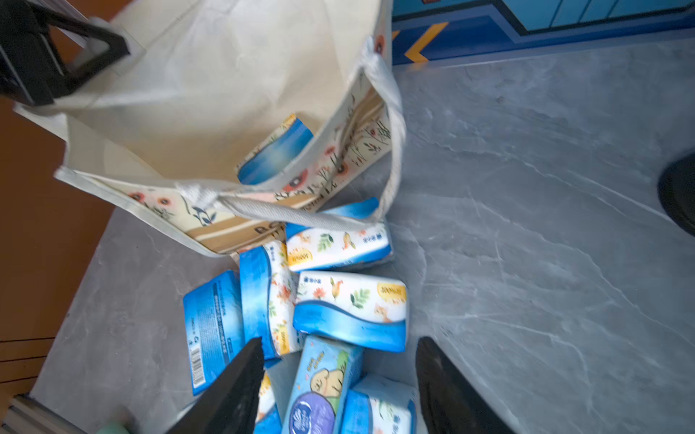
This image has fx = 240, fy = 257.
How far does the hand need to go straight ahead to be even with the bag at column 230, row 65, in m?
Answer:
0.319 m
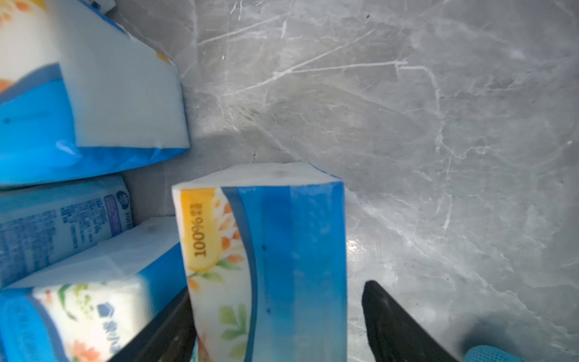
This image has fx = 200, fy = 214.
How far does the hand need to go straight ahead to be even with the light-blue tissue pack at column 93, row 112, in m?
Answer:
0.017 m
